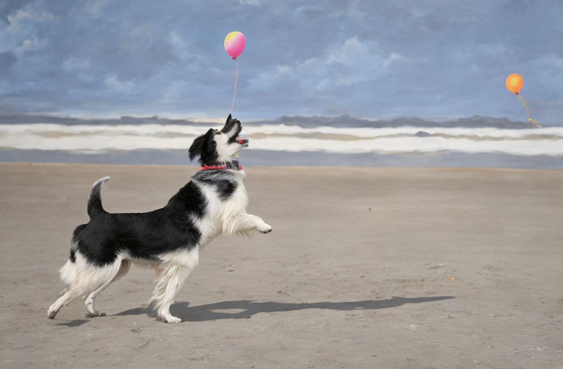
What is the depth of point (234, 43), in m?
6.094
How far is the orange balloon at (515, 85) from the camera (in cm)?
891.4
